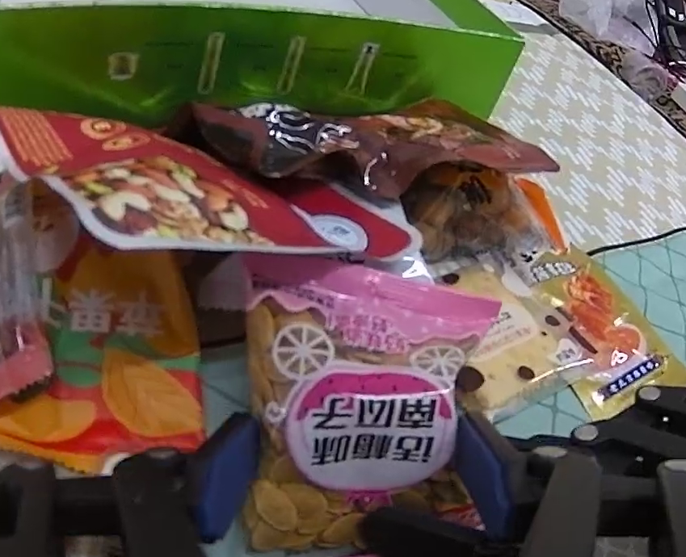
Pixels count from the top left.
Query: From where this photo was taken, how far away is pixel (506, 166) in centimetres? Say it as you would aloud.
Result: twenty-two centimetres
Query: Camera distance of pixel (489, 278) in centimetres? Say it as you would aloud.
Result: twenty-four centimetres
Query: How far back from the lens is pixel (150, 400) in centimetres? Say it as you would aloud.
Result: seventeen centimetres
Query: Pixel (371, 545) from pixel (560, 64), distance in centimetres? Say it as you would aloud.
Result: forty-eight centimetres
